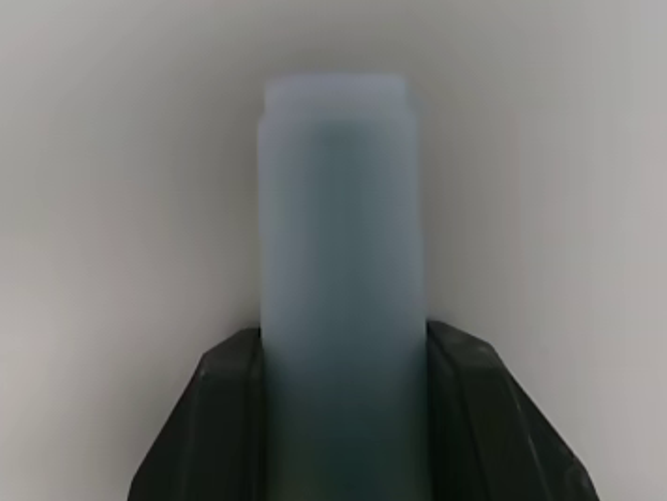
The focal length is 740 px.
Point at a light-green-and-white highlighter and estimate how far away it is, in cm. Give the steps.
Pixel: (340, 286)
Opposite edges: (265, 361), (426, 358)
Apparent size = sqrt((426 - 265)^2 + (361 - 358)^2) = 161 px
Physical size: about 2.3 cm
Depth = focal length * physical size / apparent size = 740 * 2.3 / 161 = 10.6 cm
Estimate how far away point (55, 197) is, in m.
0.123
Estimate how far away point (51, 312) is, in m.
0.123
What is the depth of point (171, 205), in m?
0.121
